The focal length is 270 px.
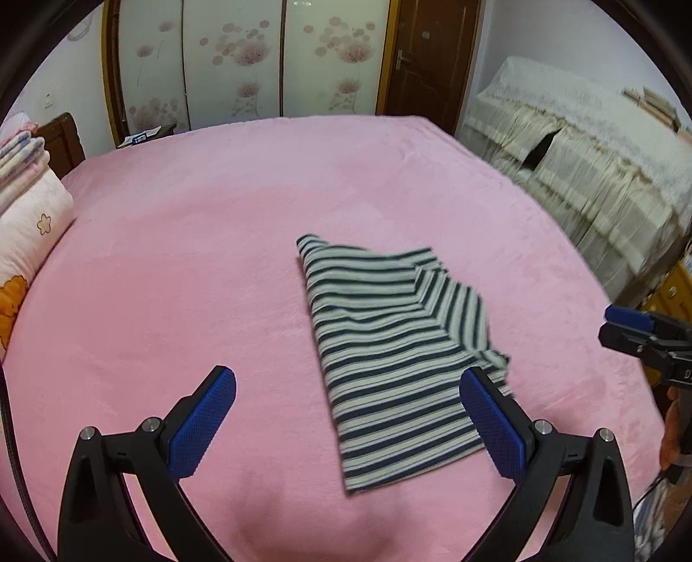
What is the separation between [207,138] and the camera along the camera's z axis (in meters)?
0.886

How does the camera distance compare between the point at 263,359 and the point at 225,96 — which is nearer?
the point at 263,359

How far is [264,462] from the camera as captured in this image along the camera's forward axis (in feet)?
0.743

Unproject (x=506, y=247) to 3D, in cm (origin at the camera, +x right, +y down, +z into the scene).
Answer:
(34.4, -9.4, 48.4)

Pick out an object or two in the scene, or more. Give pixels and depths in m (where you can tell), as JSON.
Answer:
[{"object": "brown door", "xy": [427, 60]}, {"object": "pink bed", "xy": [216, 259], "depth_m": 0.415}, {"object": "cloth-covered sofa", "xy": [584, 174]}, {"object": "folded navy-and-white striped garment", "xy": [388, 346], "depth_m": 0.299}]

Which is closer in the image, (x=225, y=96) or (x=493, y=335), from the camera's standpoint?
(x=493, y=335)

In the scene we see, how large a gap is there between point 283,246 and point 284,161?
0.393 m

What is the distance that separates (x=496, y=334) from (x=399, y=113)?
2658mm

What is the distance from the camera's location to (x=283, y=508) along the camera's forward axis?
0.643 ft

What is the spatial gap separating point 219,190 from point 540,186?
1.373 metres

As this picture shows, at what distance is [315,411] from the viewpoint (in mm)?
269

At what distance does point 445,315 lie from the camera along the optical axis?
0.334 meters

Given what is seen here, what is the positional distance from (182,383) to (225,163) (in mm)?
679

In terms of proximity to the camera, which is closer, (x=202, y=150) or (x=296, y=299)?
(x=296, y=299)

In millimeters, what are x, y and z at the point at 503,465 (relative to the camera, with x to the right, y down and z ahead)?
(54, 58, 63)

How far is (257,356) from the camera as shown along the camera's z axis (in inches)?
12.08

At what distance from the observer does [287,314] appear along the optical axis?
352mm

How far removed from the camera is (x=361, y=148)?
0.797 m
